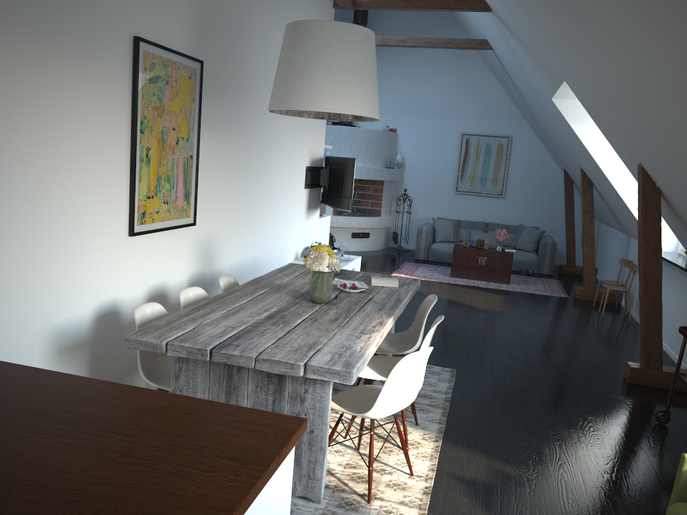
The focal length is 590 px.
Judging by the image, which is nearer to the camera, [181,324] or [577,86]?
[181,324]

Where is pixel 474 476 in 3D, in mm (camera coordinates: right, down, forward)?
(738, 1232, 3346)

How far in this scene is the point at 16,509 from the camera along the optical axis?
4.09ft

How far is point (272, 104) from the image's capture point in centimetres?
352

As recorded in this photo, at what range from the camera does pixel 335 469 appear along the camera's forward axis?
3.28 m

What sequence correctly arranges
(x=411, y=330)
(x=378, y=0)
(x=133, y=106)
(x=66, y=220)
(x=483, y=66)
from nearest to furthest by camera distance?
1. (x=66, y=220)
2. (x=133, y=106)
3. (x=411, y=330)
4. (x=378, y=0)
5. (x=483, y=66)

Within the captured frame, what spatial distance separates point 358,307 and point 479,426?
1.18 metres

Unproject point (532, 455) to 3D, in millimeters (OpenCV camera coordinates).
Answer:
(1158, 1216, 3648)

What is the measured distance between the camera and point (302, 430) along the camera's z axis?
1746 mm

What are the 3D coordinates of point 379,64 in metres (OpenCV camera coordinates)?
(0.72, -3.84, 11.86)

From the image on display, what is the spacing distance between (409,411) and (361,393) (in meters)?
0.94

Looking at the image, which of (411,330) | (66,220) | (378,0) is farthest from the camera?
(378,0)

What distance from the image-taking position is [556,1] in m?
4.08

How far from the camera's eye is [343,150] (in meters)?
11.0

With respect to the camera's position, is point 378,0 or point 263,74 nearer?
point 263,74

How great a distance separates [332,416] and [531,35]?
4010 millimetres

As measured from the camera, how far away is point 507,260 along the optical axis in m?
9.17

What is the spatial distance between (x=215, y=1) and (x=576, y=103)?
441 cm

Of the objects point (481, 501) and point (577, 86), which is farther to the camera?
point (577, 86)

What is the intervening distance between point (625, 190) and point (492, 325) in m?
2.22

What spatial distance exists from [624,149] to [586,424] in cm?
241

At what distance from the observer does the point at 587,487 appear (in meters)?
3.32

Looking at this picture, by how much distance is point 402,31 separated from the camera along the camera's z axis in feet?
38.3
